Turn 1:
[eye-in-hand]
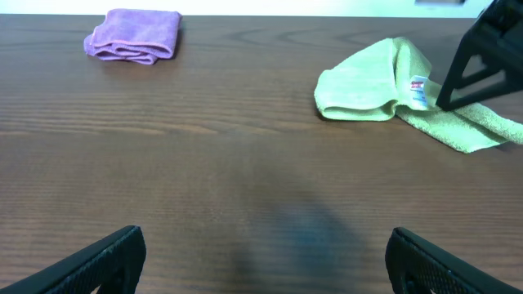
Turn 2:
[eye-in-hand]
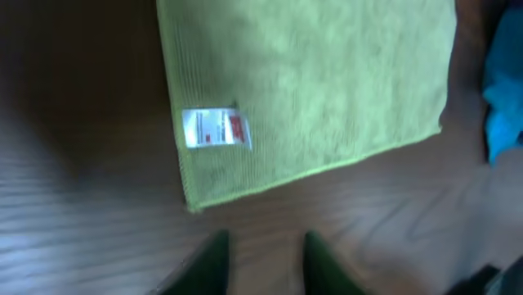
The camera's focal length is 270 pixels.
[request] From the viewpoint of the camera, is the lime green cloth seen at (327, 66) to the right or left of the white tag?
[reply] Right
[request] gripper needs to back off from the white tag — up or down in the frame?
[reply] Down
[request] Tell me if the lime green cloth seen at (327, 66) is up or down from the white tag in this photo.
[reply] Up
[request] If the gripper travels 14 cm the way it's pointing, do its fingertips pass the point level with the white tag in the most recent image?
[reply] Yes
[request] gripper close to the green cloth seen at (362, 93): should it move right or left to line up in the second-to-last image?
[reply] Right
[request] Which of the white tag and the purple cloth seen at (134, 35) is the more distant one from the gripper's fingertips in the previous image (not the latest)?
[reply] The purple cloth
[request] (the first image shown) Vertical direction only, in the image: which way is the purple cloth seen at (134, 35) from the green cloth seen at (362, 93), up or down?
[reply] Up
